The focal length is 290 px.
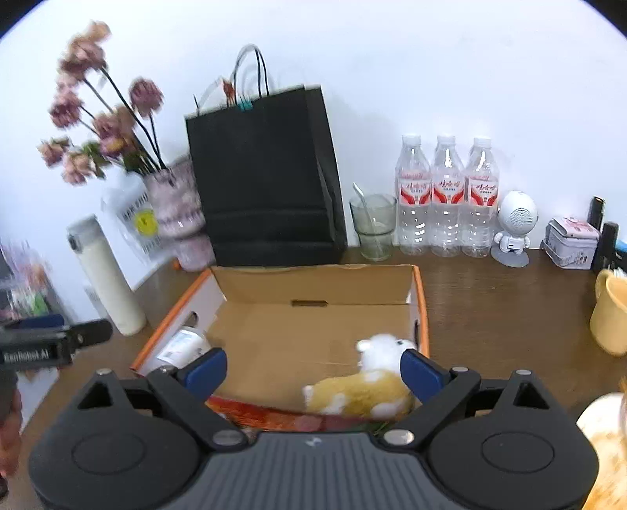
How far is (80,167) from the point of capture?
0.397 m

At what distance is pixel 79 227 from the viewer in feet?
1.136

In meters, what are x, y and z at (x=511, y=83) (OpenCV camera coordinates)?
(0.340, -0.344, 0.325)

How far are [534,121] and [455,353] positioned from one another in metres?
0.437

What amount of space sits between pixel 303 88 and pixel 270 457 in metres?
0.431

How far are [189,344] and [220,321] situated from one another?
0.124 meters

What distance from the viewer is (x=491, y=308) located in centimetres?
38.6

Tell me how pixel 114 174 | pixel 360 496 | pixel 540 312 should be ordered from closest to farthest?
pixel 360 496, pixel 540 312, pixel 114 174

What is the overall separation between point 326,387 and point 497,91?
0.531 m

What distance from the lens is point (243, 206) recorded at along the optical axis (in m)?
0.503

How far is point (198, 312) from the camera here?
430mm

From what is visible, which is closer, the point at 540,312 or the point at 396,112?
the point at 540,312

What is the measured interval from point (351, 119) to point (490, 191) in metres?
0.275

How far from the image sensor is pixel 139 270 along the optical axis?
874 mm

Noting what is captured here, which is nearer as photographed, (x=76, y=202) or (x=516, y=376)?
(x=516, y=376)

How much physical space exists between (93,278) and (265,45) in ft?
1.686

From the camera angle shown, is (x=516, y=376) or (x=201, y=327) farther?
(x=201, y=327)

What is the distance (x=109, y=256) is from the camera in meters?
0.406

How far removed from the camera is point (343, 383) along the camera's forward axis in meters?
0.271

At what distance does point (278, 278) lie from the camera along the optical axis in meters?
0.446

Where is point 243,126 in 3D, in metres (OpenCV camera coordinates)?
(-0.116, -0.259, 0.421)

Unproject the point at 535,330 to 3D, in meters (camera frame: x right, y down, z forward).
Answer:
(0.319, 0.068, 0.328)

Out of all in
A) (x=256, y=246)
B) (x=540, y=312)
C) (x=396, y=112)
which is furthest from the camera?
(x=256, y=246)
